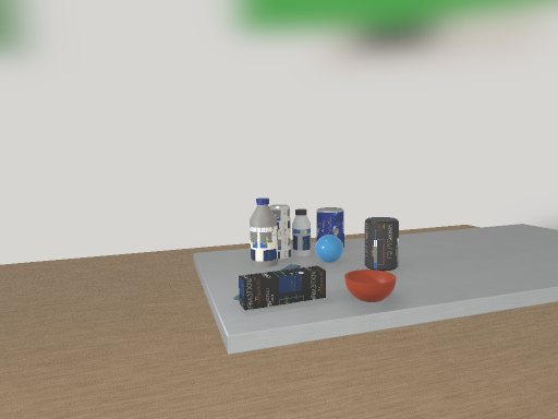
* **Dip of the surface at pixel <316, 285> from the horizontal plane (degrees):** 90
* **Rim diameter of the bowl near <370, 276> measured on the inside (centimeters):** 8
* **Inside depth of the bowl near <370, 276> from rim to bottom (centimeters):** 3
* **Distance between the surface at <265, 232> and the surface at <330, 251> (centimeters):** 16
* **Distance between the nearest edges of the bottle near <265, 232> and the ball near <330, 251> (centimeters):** 9
